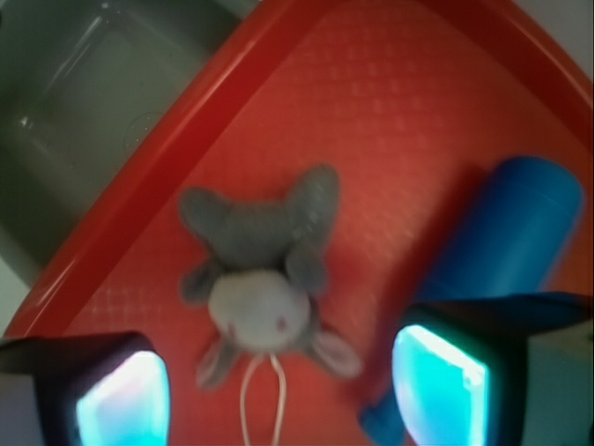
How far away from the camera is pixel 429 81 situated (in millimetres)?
118

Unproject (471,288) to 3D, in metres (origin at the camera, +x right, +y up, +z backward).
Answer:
(0.061, -0.020, -0.096)

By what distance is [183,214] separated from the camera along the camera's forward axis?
0.110 meters

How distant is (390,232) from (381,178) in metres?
0.021

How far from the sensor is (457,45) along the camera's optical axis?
0.385ft

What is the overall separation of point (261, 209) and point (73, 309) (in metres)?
0.098

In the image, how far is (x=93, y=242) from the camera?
12.0cm

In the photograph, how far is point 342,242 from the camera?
12.1 cm

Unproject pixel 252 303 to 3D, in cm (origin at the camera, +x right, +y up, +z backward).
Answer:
(-0.9, -2.2, -9.0)

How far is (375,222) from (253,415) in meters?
0.094

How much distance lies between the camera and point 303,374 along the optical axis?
0.121 metres

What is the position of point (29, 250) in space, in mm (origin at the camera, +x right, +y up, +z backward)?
(-126, -11, -143)

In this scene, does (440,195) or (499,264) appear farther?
(440,195)

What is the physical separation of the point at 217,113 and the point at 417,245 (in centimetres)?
9.5

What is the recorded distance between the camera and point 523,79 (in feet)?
0.372

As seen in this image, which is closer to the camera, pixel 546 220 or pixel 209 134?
pixel 546 220

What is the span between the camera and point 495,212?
9.9cm

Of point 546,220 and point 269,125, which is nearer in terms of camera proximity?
point 546,220

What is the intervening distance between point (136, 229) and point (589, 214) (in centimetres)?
18.7

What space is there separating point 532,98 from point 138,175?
16.1 centimetres

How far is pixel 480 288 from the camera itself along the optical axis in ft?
0.312
